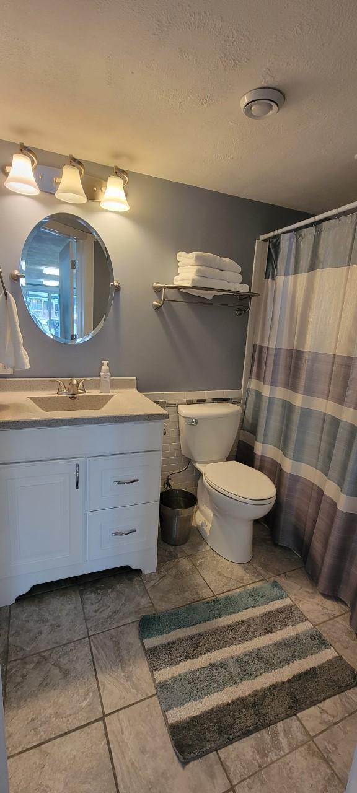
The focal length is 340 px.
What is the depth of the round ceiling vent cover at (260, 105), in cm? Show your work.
Edge pixels: (240, 103), (284, 103)
True size ≈ 15.5 cm
Size in pixels = 284 − 240 = 44 px
Distance = focal length × true size / size in pixels = 340 × 15.5 / 44 = 119.8 cm
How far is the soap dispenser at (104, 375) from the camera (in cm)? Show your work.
Edge pixels: (105, 360), (104, 393)
True size ≈ 17.9 cm
Size in pixels = √((105 − 104)² + (393 − 360)²) = 33 px
Distance = focal length × true size / size in pixels = 340 × 17.9 / 33 = 184.4 cm
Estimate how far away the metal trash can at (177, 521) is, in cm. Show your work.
Edge pixels: (178, 489), (175, 546)
True size ≈ 33.2 cm
Size in pixels = √((178 − 175)² + (546 − 489)²) = 57 px
Distance = focal length × true size / size in pixels = 340 × 33.2 / 57 = 198.0 cm
